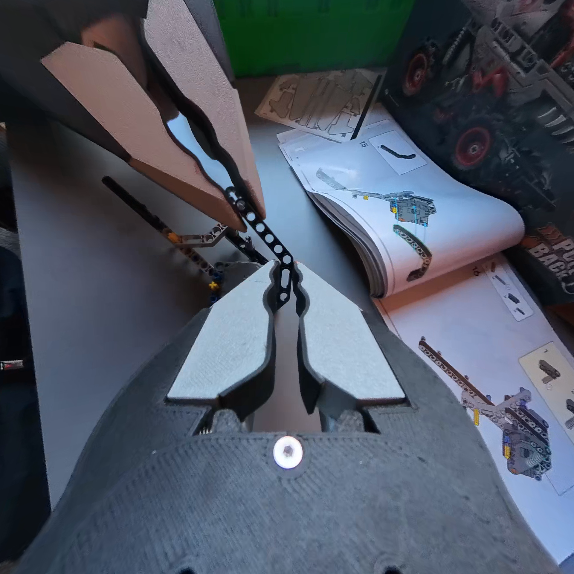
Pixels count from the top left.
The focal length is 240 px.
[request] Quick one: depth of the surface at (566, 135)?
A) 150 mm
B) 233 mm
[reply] A) 150 mm
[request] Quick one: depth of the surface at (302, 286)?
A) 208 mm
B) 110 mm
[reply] B) 110 mm
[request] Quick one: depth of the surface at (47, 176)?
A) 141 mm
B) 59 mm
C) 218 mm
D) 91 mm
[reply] C) 218 mm
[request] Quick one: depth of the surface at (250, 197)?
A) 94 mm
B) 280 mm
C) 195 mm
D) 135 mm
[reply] D) 135 mm
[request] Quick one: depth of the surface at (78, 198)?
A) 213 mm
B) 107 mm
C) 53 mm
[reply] A) 213 mm
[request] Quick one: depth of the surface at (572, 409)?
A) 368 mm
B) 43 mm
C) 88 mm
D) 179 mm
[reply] D) 179 mm
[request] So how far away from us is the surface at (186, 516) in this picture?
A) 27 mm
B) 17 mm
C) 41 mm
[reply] C) 41 mm
